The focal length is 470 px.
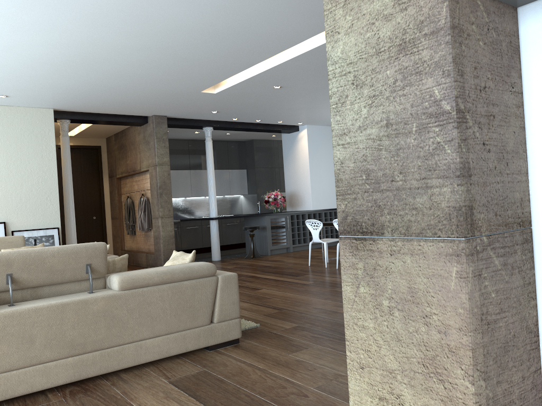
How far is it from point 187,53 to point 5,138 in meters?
3.84

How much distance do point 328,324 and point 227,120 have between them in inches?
259

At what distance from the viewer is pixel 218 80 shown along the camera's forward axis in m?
6.83

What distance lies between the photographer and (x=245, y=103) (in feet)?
27.9

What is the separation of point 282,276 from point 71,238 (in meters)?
3.94

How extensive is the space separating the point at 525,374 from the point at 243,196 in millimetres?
12294

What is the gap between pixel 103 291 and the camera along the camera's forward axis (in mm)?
3398

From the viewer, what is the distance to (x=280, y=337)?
399cm

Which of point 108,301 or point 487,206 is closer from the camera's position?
point 487,206

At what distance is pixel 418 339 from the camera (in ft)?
4.84

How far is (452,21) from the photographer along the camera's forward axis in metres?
1.34

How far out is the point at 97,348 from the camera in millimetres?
3202

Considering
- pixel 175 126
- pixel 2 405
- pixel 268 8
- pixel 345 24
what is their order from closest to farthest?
pixel 345 24
pixel 2 405
pixel 268 8
pixel 175 126

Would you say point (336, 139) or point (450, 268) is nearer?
point (450, 268)

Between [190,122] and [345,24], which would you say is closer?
[345,24]

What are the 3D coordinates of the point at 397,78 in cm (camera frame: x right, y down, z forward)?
(40, -40, 149)

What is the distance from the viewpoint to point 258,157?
13174mm

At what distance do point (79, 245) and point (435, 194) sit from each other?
2699 millimetres

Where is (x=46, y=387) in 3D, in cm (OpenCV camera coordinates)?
(-144, 119, 301)

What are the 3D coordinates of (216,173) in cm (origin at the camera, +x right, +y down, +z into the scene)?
(-148, -82, 1284)

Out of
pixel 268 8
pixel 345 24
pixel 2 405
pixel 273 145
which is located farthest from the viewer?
pixel 273 145

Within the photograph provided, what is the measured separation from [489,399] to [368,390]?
1.38 feet

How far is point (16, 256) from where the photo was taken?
3.08m
